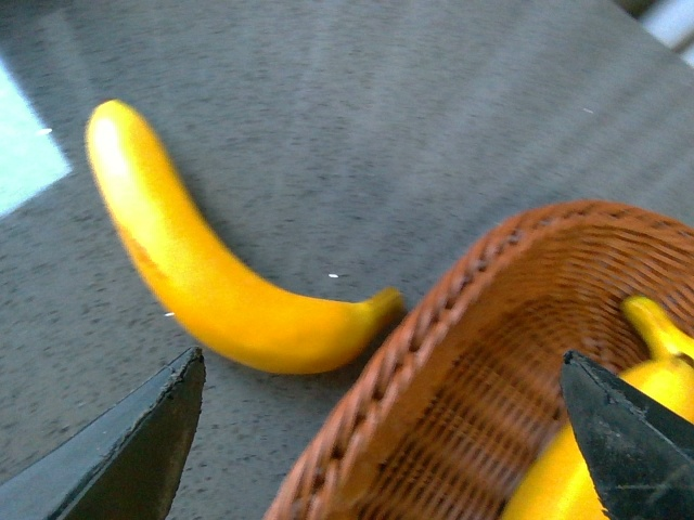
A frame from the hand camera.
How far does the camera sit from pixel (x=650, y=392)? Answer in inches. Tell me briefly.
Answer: About 8.2 inches.
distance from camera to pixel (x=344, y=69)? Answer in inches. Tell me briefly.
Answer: It's 11.5 inches away.
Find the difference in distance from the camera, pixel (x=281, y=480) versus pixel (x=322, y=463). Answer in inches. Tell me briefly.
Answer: Around 2.0 inches, I think.
